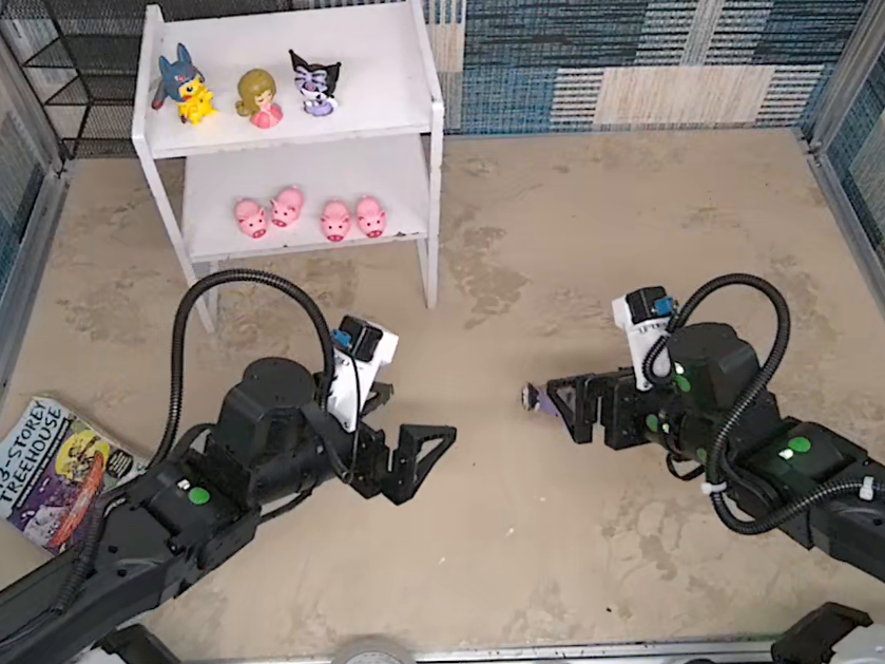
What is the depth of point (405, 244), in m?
0.916
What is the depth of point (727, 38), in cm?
114.5
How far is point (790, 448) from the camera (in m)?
0.610
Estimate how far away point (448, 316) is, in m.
1.035
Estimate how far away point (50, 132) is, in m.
1.228
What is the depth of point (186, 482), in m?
0.601
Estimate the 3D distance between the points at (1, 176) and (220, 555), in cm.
76.3
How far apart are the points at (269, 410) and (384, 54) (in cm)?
42.0
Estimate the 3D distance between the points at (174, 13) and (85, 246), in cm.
41.0
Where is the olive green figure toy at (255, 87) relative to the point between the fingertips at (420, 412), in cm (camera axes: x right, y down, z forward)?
-15.5, -31.2, -2.7
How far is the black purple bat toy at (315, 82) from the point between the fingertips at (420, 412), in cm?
33.1
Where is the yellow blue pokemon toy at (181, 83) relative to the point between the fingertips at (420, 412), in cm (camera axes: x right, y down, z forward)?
-22.4, -31.5, -2.9
